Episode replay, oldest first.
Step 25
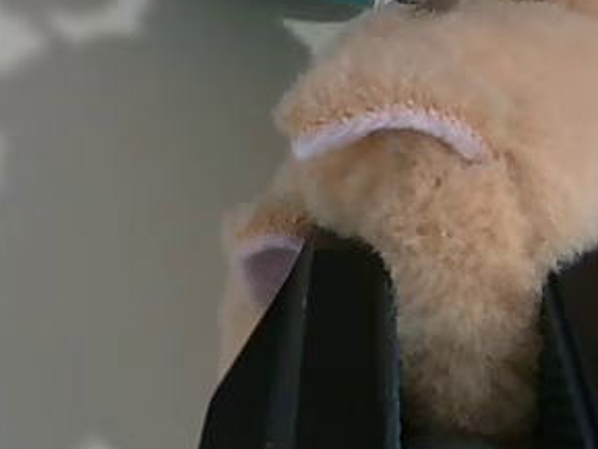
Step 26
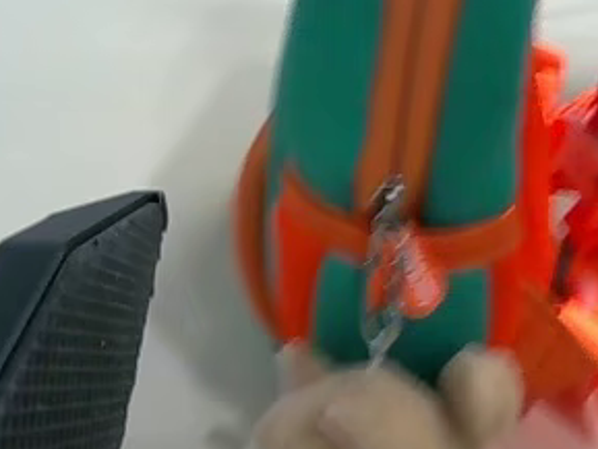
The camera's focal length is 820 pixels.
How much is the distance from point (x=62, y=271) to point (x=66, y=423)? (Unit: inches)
0.5
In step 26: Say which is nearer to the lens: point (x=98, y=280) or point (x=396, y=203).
point (x=98, y=280)
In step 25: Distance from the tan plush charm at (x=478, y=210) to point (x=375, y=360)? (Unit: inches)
0.7
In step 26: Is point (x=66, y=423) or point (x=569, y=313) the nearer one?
point (x=66, y=423)
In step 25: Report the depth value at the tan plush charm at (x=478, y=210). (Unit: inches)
2.9
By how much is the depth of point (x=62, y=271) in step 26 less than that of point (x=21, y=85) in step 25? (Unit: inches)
3.3
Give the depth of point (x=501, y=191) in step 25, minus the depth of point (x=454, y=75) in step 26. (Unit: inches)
-3.6
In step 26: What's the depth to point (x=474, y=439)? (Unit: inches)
7.4
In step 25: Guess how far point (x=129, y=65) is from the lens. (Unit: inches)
6.4
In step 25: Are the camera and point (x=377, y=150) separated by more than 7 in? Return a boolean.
false
